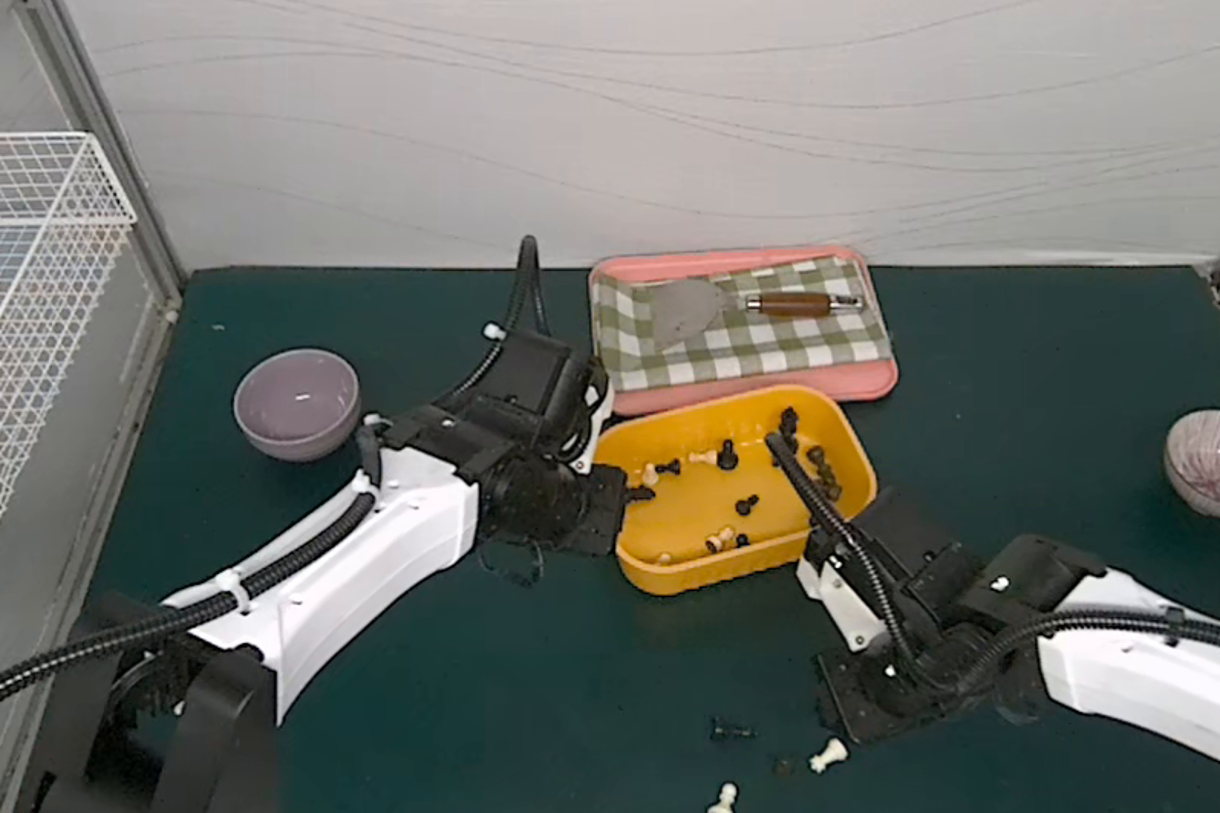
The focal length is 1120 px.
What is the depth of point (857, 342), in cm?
116.4
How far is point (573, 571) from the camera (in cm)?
80.0
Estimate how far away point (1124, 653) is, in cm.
55.2
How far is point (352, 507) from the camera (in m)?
0.56
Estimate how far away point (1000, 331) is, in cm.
118.9
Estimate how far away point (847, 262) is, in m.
1.24
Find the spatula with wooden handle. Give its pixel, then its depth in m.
(680, 308), 1.192 m
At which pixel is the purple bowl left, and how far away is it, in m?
(300, 403), 1.078 m
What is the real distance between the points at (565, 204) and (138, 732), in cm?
77.3
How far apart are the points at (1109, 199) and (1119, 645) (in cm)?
78.1
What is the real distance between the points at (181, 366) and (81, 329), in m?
0.41
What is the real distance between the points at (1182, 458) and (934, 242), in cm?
35.0
